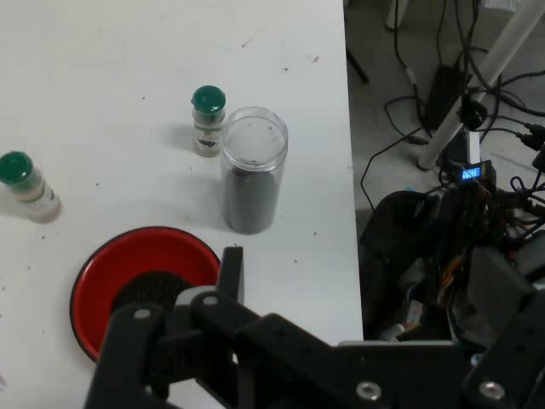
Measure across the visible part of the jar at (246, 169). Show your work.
True span ~ 6.0 cm
Endpoints: (221, 169), (283, 169)
Span in the image = 283 - 221 = 62 px
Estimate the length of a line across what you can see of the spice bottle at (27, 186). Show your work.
True span ~ 3.4 cm
Endpoints: (14, 197), (41, 177)
Span in the image = sqrt((41 - 14)**2 + (197 - 177)**2) = 34 px
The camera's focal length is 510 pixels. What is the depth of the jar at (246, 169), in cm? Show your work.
Distance = focal length * true span / span in the image = 510 * 6.0 / 62 = 49.4 cm
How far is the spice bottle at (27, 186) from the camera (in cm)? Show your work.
Distance = focal length * true span / span in the image = 510 * 3.4 / 34 = 51.0 cm
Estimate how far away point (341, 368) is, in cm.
10.2
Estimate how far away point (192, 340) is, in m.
0.13
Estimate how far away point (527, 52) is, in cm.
155.6
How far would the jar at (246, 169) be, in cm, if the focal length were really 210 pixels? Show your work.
Distance = focal length * true span / span in the image = 210 * 6.0 / 62 = 20.3 cm
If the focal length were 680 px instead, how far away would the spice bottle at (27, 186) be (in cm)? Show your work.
Distance = focal length * true span / span in the image = 680 * 3.4 / 34 = 68.0 cm
